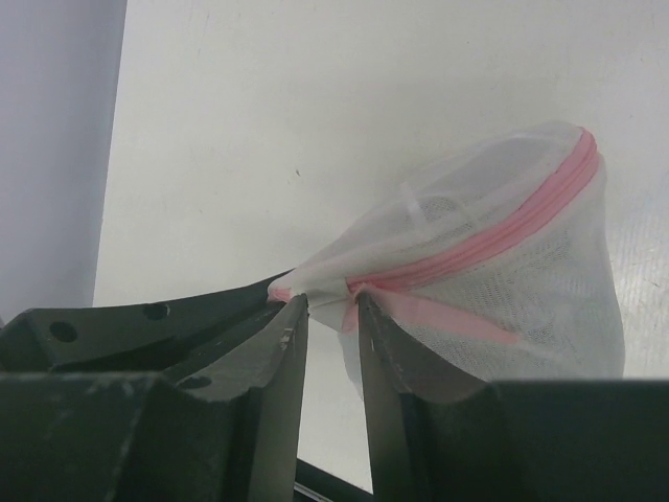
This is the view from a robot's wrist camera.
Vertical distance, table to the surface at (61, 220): 0 mm
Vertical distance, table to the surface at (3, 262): 65 mm
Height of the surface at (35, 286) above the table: 25 mm
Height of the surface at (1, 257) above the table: 68 mm
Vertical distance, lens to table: 332 mm
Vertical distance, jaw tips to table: 200 mm
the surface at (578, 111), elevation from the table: 0 mm
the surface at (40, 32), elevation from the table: 50 mm
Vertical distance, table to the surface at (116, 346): 247 mm
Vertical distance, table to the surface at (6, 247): 63 mm
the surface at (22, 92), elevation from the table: 64 mm
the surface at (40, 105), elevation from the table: 42 mm
